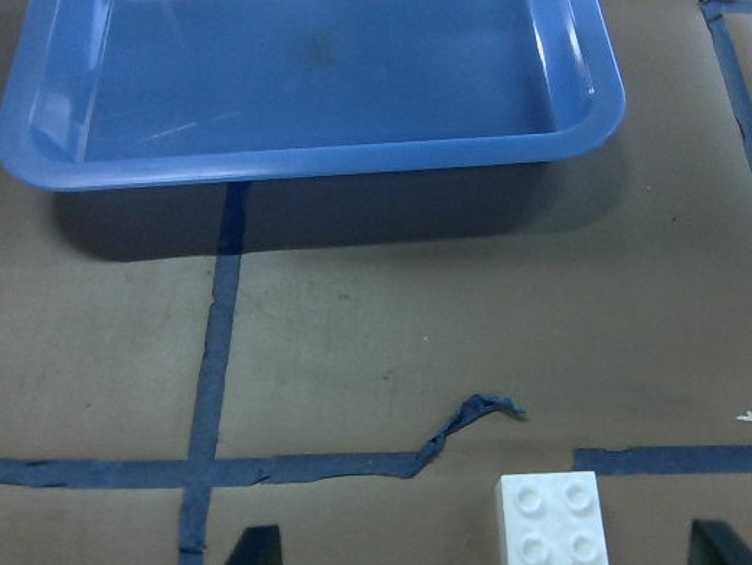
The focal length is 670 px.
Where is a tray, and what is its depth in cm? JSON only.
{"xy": [167, 68], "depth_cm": 33.2}
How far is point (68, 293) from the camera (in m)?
0.274
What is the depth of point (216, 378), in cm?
25.8
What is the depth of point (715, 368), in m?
0.264
